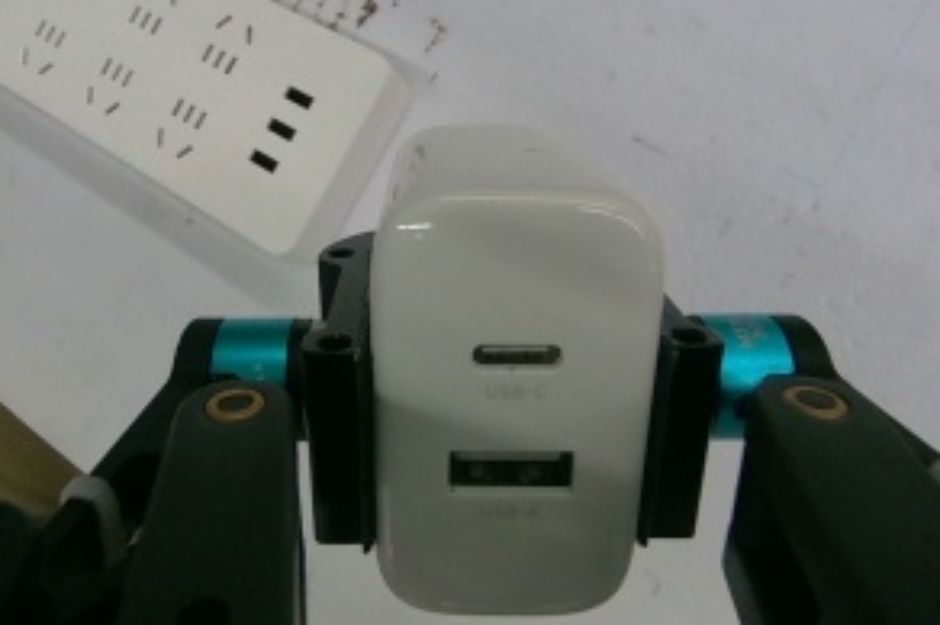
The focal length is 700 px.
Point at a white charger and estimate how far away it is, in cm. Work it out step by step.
Position in the image: (516, 259)
Opposite edges: (375, 370), (651, 370)
Size in the image = 651 - 375 = 276 px
True size ~ 3.0 cm
Distance from the camera = focal length * true size / size in the image = 700 * 3.0 / 276 = 7.6 cm
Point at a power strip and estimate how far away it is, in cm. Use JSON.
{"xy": [239, 104], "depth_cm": 27.7}
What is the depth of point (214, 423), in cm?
6.8
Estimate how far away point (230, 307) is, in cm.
29.9
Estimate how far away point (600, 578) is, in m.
0.08
